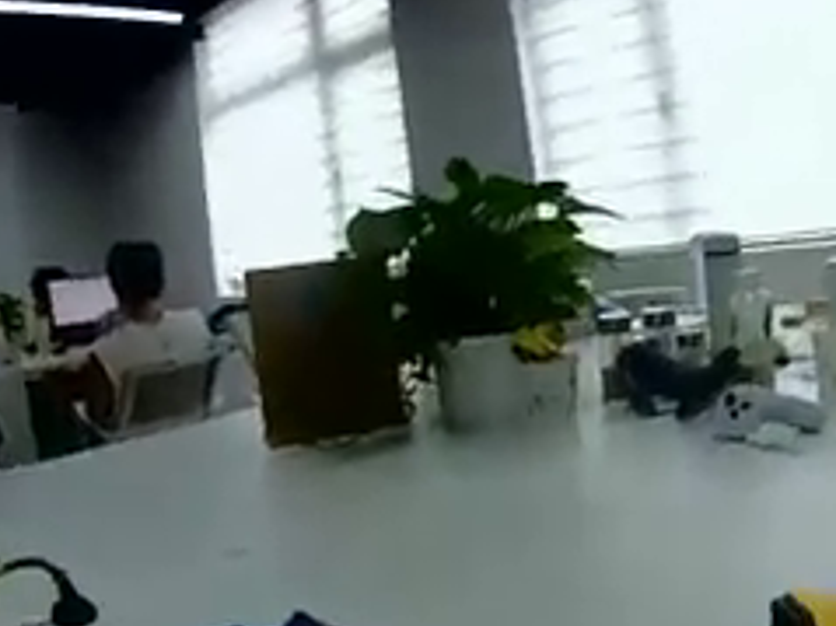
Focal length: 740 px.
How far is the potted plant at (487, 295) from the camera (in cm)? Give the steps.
Actual span ≈ 30.1 cm
Opposite edges: (395, 339), (592, 247)
Apparent span = √((592 − 395)² + (339 − 247)²) = 217 px
Distance = focal length × actual span / apparent span = 740 × 30.1 / 217 = 102.6 cm
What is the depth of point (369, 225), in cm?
104.9
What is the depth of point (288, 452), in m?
1.00
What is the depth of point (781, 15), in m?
2.07
